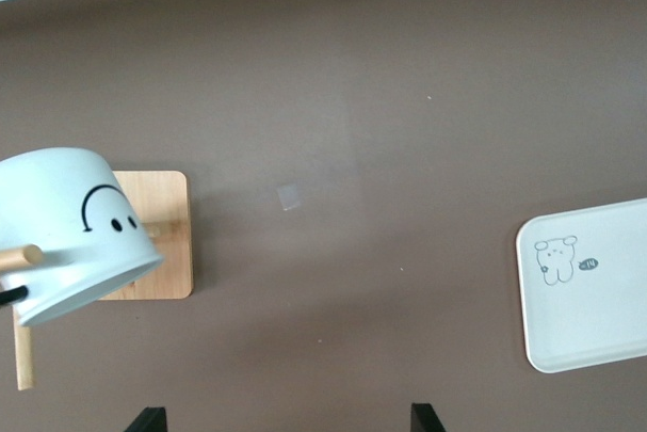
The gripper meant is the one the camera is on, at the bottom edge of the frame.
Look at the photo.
Projected onto the approach axis, the distance from the fingertips to the cup located at [64, 249] comes to 7.4 cm.
Projected onto the approach axis, the distance from the fingertips to the peg located at [6, 258] comes to 3.6 cm.
Centering the tool tip on the cup located at [64, 249] calls for a sideways translation of 13.4 cm to the left.
Relative to the end effector, the peg located at [6, 258] falls on the left.
